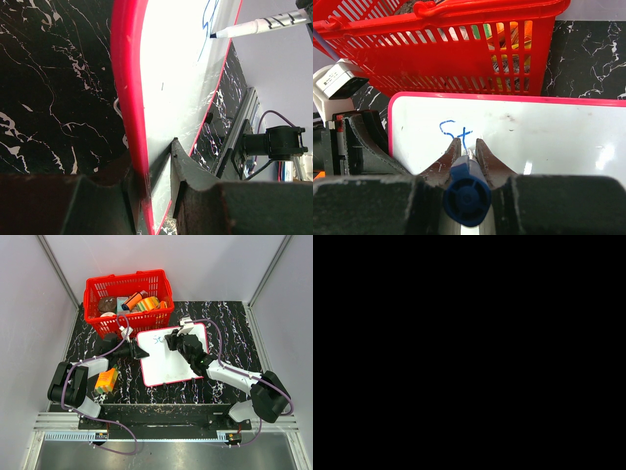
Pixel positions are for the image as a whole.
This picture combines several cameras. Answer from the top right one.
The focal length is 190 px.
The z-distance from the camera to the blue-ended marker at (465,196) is 66 millimeters.
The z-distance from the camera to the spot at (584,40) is 427 millimeters.
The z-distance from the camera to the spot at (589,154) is 163 millimeters.
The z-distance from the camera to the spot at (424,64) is 319 millimeters.
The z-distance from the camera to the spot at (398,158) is 249 millimeters.
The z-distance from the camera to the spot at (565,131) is 169 millimeters.
